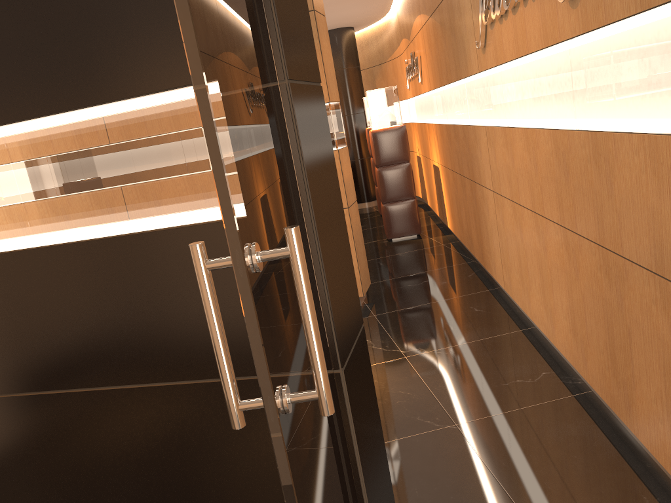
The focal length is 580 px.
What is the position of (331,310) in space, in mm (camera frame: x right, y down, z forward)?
(-13, 180, 1767)

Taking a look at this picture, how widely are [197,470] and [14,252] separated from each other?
3.17 feet

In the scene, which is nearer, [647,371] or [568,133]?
[647,371]

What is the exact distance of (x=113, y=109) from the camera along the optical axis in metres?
1.75

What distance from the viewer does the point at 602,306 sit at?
8.91ft

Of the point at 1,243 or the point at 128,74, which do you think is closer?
the point at 128,74

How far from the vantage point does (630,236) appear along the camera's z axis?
230 cm

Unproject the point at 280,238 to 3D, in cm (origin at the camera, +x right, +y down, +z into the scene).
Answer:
(-11, -3, 120)

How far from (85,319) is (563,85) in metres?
2.32

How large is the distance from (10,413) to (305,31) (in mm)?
1719

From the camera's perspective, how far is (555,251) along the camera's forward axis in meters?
3.27

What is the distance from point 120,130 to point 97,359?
2.58 ft

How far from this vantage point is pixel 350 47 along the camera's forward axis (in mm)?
10582

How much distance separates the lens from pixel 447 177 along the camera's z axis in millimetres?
6972

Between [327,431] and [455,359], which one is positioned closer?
[327,431]

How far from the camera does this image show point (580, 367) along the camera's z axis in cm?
319

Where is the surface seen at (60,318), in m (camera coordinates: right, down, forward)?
(-0.93, 0.23, 1.97)

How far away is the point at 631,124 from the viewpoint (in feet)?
7.05

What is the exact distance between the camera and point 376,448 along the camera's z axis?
2127 millimetres

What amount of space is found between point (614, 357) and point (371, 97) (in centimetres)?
545

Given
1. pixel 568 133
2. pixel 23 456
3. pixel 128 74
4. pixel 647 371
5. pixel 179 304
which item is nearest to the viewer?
pixel 128 74

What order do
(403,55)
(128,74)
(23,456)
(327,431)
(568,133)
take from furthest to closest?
(403,55) → (568,133) → (23,456) → (128,74) → (327,431)

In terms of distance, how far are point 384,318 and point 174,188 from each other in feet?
11.1
